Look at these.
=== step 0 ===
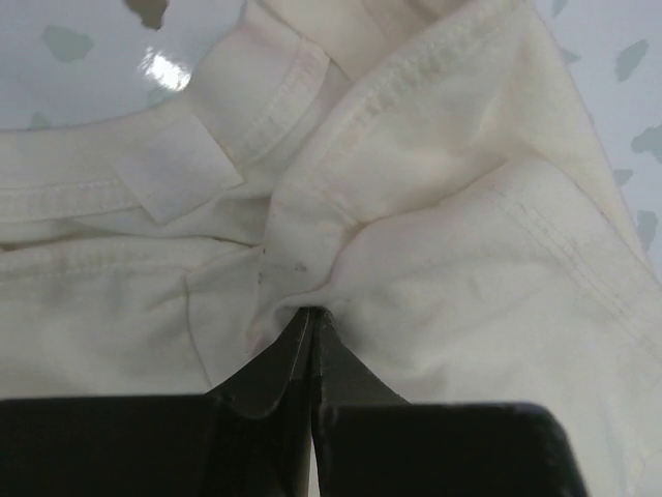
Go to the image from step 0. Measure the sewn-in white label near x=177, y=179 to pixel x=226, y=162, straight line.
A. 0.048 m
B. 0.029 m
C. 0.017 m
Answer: C
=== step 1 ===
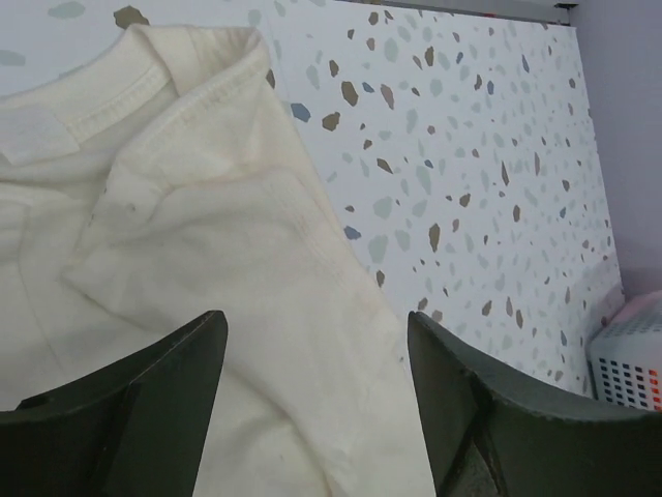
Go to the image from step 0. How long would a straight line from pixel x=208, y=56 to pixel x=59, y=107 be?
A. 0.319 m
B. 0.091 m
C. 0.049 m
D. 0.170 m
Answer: C
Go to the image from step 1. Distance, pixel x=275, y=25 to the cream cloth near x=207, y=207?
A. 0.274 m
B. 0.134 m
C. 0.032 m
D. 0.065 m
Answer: B
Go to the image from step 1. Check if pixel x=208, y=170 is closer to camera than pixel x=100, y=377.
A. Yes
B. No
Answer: B
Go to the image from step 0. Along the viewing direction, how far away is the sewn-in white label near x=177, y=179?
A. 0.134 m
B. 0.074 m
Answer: A
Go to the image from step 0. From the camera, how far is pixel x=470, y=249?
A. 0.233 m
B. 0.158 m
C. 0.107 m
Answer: B
